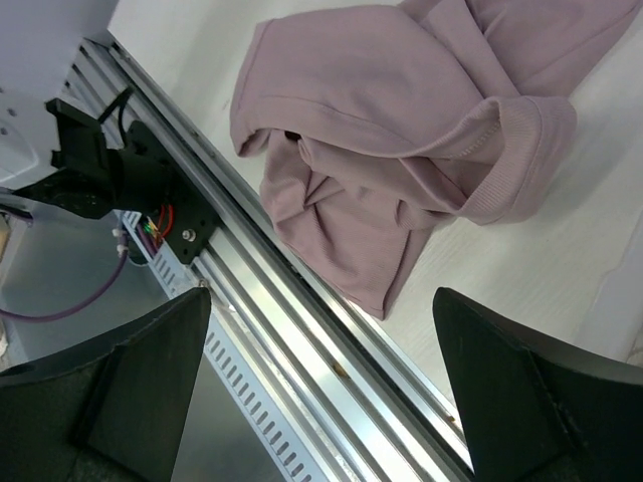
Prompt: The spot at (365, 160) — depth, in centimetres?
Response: 26 cm

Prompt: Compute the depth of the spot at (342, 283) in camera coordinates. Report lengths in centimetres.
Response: 32 cm

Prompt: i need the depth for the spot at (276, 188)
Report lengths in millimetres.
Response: 336 mm

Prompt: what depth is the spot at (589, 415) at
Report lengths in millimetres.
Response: 62 mm

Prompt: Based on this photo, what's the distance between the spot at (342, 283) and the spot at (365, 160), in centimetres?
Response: 11 cm

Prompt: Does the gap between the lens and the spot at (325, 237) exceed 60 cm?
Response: No

